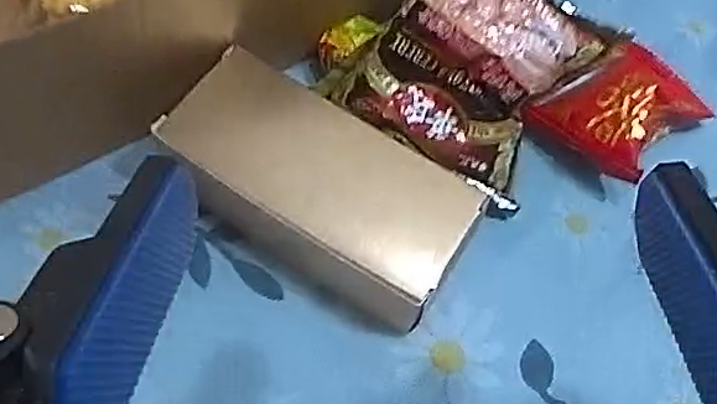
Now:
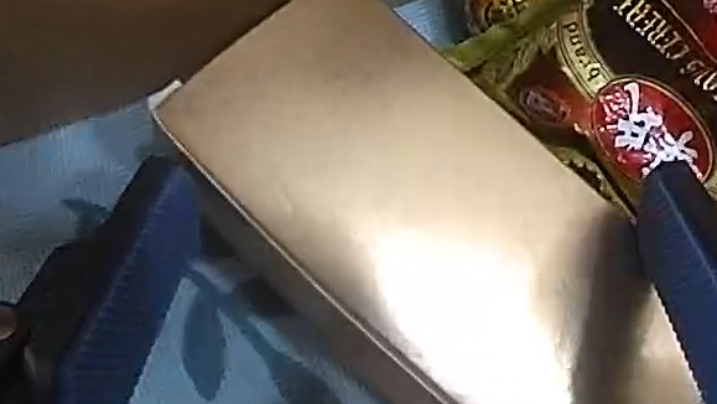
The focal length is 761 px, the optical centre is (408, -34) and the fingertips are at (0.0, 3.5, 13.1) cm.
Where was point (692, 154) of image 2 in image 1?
[455, 119]
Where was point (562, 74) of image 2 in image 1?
[371, 87]
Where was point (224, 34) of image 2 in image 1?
[182, 89]
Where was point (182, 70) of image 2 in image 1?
[163, 118]
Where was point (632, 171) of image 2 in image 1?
[420, 136]
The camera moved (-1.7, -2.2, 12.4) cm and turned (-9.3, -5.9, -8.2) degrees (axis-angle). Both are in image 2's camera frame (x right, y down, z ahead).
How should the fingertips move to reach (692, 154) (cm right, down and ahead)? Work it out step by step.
Match in image 1: (455, 119)
Lens distortion: too large to triangulate
Depth ≈ 13.5 cm
Right of the camera ≈ 5.4 cm
Down from the camera ≈ 3.6 cm
From the fingertips = (right, down, depth) - fingertips = (5.4, 3.6, 13.5) - (0.0, 3.5, 13.1) = (5.4, 0.1, 0.4) cm
Between the fingers? no
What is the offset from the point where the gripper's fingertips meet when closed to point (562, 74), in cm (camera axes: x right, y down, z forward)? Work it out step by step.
Match in image 1: (371, 87)
Lens distortion: small
Corrected for the turn = (371, 87) rotated by (9.3, 5.9, 8.2) degrees = (441, -38)
Shift in x = 441 - 562 = -121 px
Pixels from centre = 441 - 408 = 33 px
Depth = (focal length * move right - pixels from centre * move ahead) / shift = (761 * (-1.7) - 33 * 12.4) / (-121) = (-1293.7 - 409.2) / (-121) = -1702.9 / (-121) = 14.1 cm
Right of the camera = (x - centre x) * depth / focal length = (562 - 408) * 14.1 / 761 = 2.9 cm
Down from the camera = (y - centre y) * depth / focal length = (74 - (-34)) * 14.1 / 761 = 2.0 cm
From the fingertips = (right, down, depth) - fingertips = (2.9, 2.0, 14.1) - (0.0, 3.5, 13.1) = (2.9, -1.5, 1.0) cm
Between the fingers? maybe
